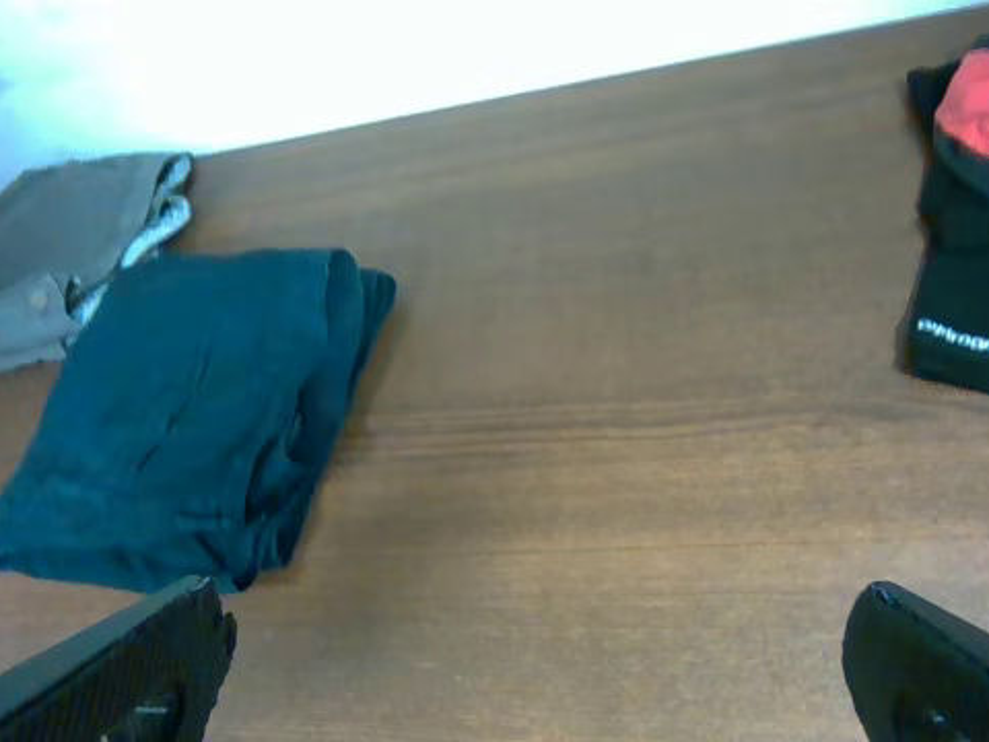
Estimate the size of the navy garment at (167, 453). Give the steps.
Physical size ≈ 25.6 cm
Opposite edges: (114, 586), (247, 255)
Size in pixels = √((247 - 114)² + (586 - 255)²) = 357 px
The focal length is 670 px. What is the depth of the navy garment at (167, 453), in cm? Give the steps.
Depth = focal length × physical size / size in pixels = 670 × 25.6 / 357 = 48.0 cm
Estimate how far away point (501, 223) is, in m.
0.578
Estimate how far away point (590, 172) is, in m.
0.591
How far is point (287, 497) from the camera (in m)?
0.448
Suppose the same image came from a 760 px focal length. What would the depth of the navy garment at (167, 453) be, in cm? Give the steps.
Depth = focal length × physical size / size in pixels = 760 × 25.6 / 357 = 54.5 cm
